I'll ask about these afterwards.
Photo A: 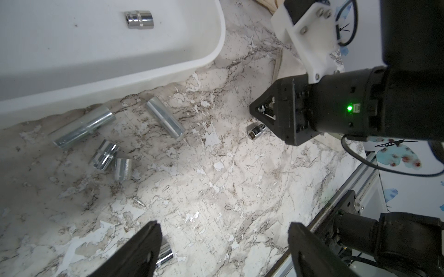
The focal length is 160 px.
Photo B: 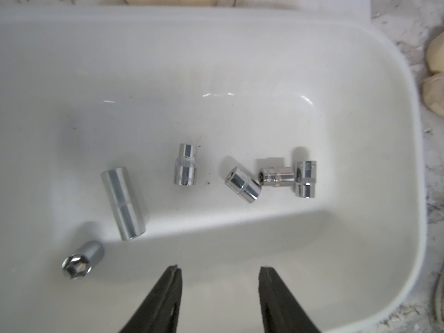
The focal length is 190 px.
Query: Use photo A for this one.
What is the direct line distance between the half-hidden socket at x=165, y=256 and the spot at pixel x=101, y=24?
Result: 0.234 m
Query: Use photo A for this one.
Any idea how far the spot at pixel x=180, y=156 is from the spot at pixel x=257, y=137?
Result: 0.124 m
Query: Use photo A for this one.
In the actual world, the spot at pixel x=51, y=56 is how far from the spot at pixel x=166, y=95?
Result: 0.100 m
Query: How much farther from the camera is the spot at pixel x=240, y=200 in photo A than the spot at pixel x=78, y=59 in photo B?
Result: 0.129 m
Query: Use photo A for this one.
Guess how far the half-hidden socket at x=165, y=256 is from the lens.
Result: 0.161 m
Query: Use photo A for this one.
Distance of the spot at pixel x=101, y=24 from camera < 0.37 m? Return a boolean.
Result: true
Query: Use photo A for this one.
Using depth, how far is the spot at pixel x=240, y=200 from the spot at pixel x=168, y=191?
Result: 0.107 m
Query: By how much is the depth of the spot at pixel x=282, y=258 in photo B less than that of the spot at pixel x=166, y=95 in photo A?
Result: 0.034 m
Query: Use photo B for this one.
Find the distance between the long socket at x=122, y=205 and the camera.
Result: 0.132 m
